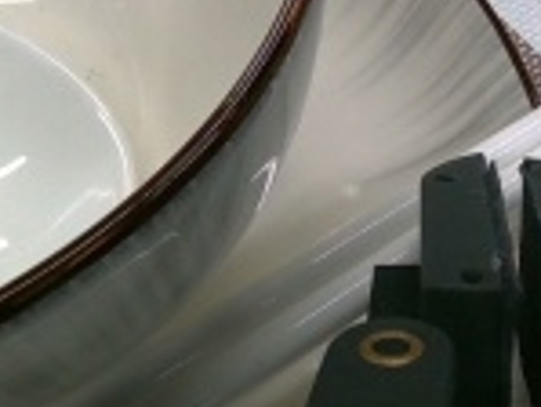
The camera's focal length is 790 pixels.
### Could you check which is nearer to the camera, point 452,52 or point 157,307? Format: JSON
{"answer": "point 157,307"}

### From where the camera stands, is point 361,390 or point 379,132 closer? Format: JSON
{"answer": "point 361,390"}

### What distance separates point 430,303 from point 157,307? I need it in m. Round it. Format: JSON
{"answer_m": 0.03}

